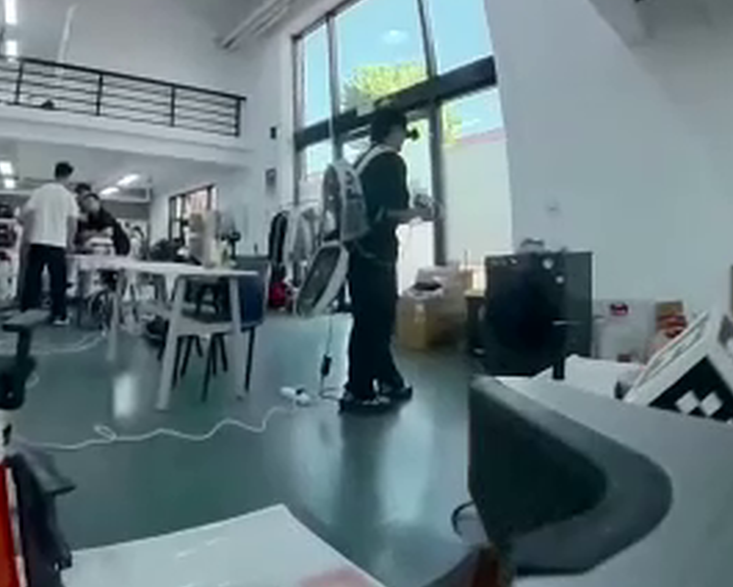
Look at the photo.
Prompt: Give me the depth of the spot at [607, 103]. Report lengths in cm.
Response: It's 316.0cm away.

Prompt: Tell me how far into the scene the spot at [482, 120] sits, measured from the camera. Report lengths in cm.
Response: Maybe 426.6cm.

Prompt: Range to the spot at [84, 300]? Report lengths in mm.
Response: 3961mm or so.

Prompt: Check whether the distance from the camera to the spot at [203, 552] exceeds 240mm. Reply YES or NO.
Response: YES

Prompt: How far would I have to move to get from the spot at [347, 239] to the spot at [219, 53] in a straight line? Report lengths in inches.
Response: About 243.5in.

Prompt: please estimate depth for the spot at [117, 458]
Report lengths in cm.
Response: That's 150.8cm.

